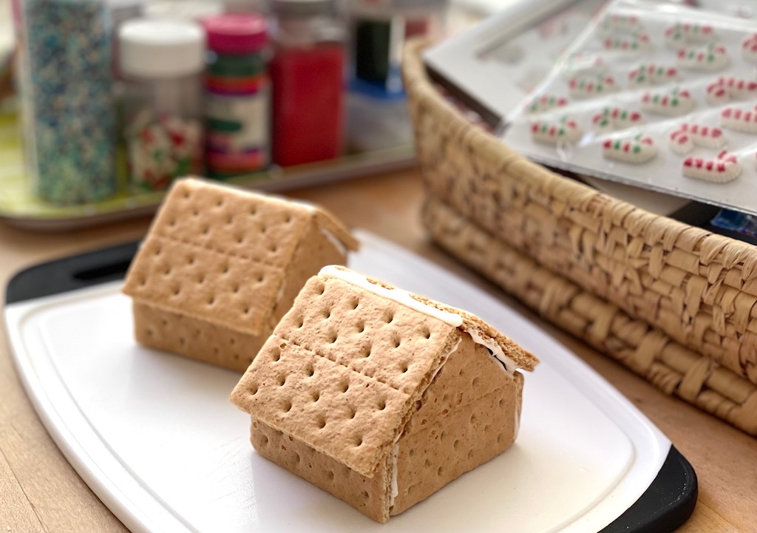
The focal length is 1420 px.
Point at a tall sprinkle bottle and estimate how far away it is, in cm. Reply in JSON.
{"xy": [236, 95], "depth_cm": 73.1}
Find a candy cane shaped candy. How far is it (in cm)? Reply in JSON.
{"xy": [713, 168], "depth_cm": 57.2}
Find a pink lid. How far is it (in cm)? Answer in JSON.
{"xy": [236, 32], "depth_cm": 72.3}
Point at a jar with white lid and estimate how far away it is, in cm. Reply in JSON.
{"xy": [162, 99], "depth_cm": 72.8}
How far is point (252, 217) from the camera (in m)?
0.607
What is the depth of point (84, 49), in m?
0.695
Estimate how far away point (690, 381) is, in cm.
59.4
